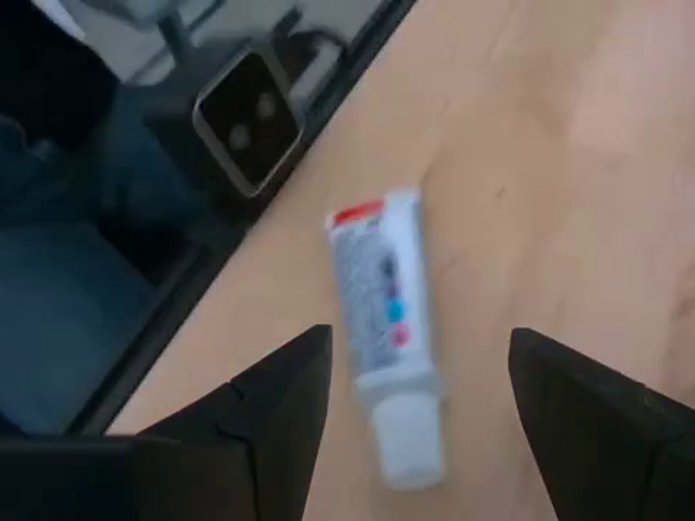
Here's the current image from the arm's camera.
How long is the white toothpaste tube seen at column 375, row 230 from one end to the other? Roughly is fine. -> ~92 millimetres
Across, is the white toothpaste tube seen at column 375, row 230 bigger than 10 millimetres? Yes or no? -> yes
